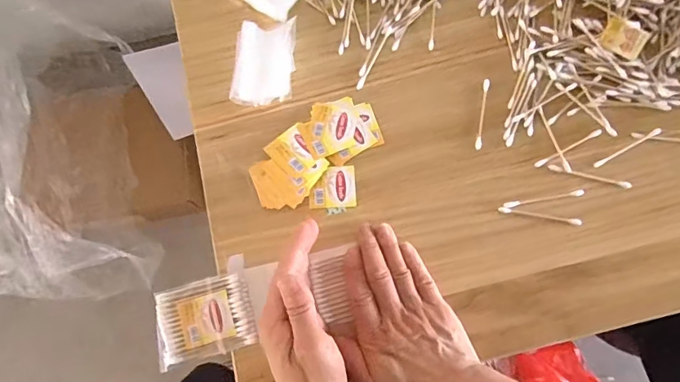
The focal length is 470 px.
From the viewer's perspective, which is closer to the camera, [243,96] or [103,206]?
[243,96]

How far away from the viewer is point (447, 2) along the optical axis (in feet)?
1.639

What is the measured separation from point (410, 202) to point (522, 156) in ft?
0.399

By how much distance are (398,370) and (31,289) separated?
1.139 m

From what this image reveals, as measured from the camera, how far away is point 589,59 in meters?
0.475

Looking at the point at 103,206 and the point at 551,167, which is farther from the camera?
the point at 103,206

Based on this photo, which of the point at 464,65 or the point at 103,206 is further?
the point at 103,206

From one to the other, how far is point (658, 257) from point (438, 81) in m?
0.264

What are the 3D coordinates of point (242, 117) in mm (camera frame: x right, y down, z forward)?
(-99, -75, 470)

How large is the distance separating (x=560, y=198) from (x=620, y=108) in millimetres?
121

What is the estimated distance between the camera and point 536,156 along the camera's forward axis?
45.5cm

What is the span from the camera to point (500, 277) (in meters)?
0.423

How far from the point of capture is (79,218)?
3.442 ft

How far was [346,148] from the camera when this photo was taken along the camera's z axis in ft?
1.496

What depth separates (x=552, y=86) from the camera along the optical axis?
0.470 metres

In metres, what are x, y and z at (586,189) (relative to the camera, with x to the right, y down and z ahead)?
(0.236, -0.001, 0.447)

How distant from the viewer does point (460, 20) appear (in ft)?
1.624

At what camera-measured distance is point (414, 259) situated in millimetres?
416

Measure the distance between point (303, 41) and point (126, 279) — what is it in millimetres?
826

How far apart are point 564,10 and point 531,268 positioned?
0.275 m

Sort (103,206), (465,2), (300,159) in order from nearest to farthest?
1. (300,159)
2. (465,2)
3. (103,206)

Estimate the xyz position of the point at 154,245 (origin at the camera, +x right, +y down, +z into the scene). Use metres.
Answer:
(-0.431, 0.126, 1.083)

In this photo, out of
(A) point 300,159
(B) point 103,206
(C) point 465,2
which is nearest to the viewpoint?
(A) point 300,159
